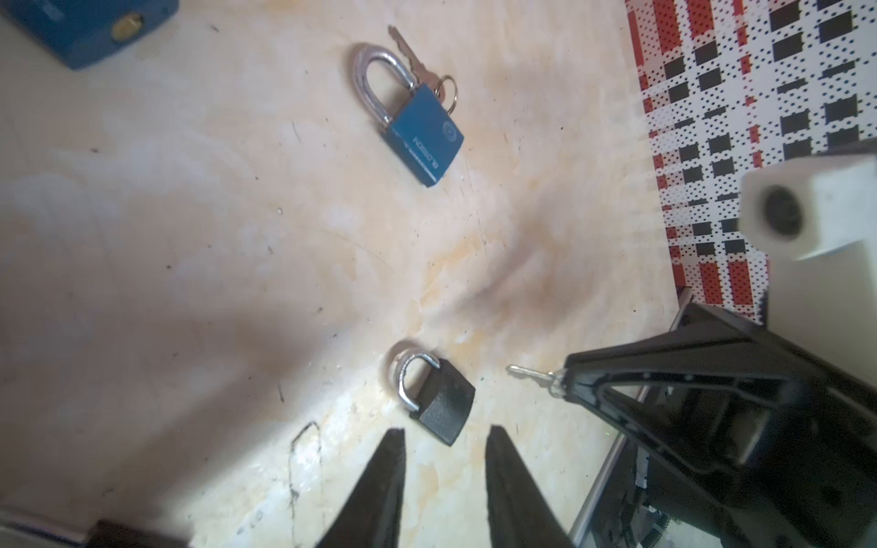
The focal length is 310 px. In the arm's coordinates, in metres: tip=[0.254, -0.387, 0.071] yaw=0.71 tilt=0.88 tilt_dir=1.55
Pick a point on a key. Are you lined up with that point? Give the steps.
Key: pixel (427, 76)
Spot straight below the gripper: (359, 407)
Error right in the image ≈ 0.030 m
Error up in the image ≈ 0.163 m
Image right, in the arm's axes = (cos(yaw), sin(yaw)) = (cos(0.71), sin(0.71)) = (0.758, 0.652)
Image up, in the arm's axes = (-sin(yaw), cos(yaw)) = (-0.652, 0.758)
Move = error right × image right + error up × image up = 0.030 × (0.758, 0.652) + 0.163 × (-0.652, 0.758) = (-0.084, 0.143) m
Goal = tip + move = (0.254, -0.387) + (-0.084, 0.143) = (0.170, -0.244) m
Length of the move = √((-0.084)² + 0.143²) = 0.166 m
Lined up (within 0.02 m)? 0.166 ≥ 0.02, so no
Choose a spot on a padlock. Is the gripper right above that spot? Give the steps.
Padlock: pixel (421, 134)
Spot straight below the gripper: (359, 407)
Error right in the image ≈ 0.019 m
Error up in the image ≈ 0.122 m
Image right, in the arm's axes = (cos(yaw), sin(yaw)) = (cos(0.71), sin(0.71)) = (0.758, 0.652)
Image up, in the arm's axes = (-sin(yaw), cos(yaw)) = (-0.652, 0.758)
Move = error right × image right + error up × image up = 0.019 × (0.758, 0.652) + 0.122 × (-0.652, 0.758) = (-0.065, 0.105) m
Goal = tip + move = (0.254, -0.387) + (-0.065, 0.105) = (0.189, -0.282) m
Length of the move = √((-0.065)² + 0.105²) = 0.123 m
Lined up (within 0.02 m)? 0.123 ≥ 0.02, so no
